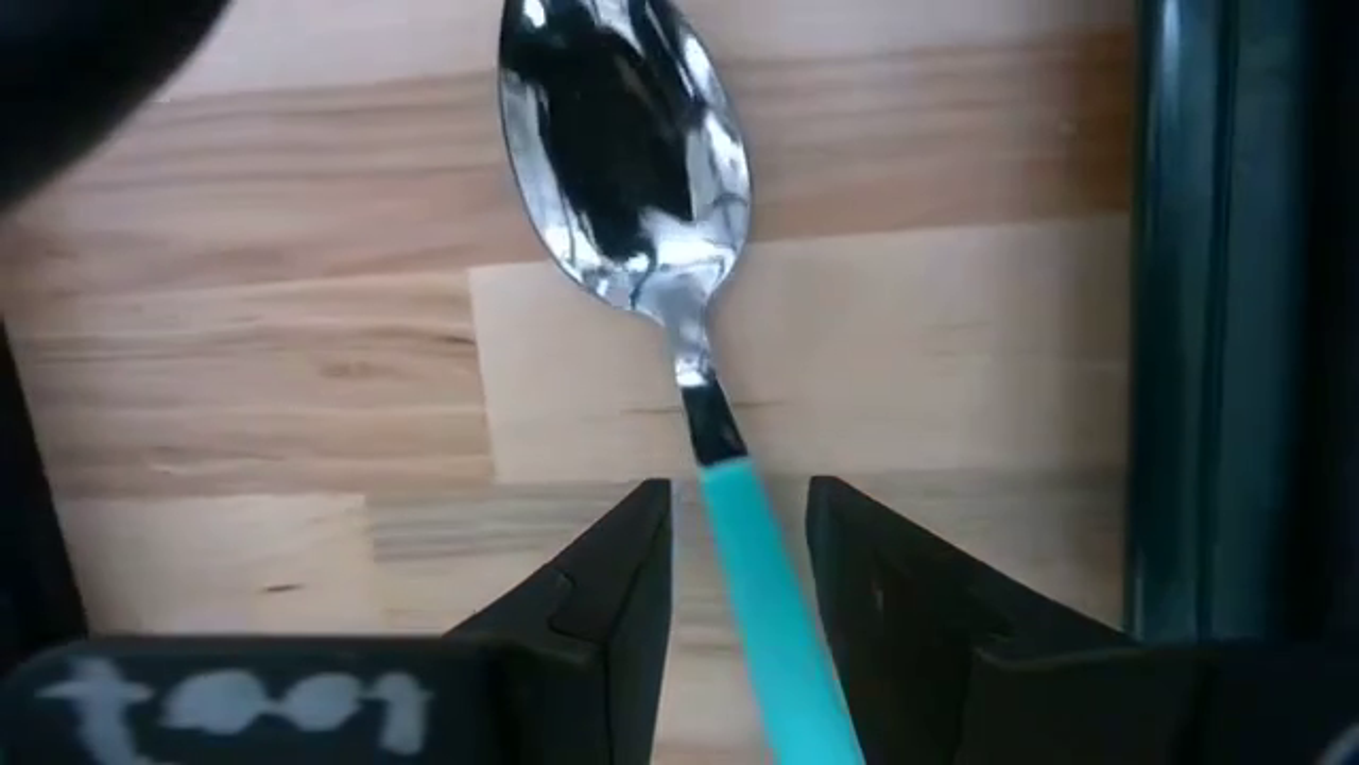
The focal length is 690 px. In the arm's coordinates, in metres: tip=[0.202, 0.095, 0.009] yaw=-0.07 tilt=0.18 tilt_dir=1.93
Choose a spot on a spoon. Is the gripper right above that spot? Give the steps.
Spoon: at (701, 404)
Going straight down, the gripper lands at: (746, 474)
Gap right in the image: about -0.008 m
Gap up in the image: about 0.013 m
Image right, in the arm's axes = (cos(yaw), sin(yaw)) = (cos(-0.07), sin(-0.07)) = (0.998, -0.070)
Image up, in the arm's axes = (-sin(yaw), cos(yaw)) = (0.070, 0.998)
Move = gap right * image right + gap up * image up = -0.008 * (0.998, -0.070) + 0.013 * (0.070, 0.998) = (-0.007, 0.014) m
New position = tip + move = (0.202, 0.095) + (-0.007, 0.014) = (0.195, 0.109) m
Distance to move = sqrt((-0.007)^2 + 0.014^2) = 0.016 m
Lined up (within 0.02 m)? 0.016 < 0.02, so yes
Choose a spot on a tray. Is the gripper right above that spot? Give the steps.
Tray: at (1232, 319)
Going straight down, the gripper lands at: (746, 474)
Gap right in the image: about 0.078 m
Gap up in the image: about 0.030 m
Image right, in the arm's axes = (cos(yaw), sin(yaw)) = (cos(-0.07), sin(-0.07)) = (0.998, -0.070)
Image up, in the arm's axes = (-sin(yaw), cos(yaw)) = (0.070, 0.998)
Move = gap right * image right + gap up * image up = 0.078 * (0.998, -0.070) + 0.030 * (0.070, 0.998) = (0.080, 0.024) m
New position = tip + move = (0.202, 0.095) + (0.080, 0.024) = (0.282, 0.119) m
Distance to move = sqrt(0.080^2 + 0.024^2) = 0.084 m
Lined up (within 0.02 m)? 0.084 >= 0.02, so no
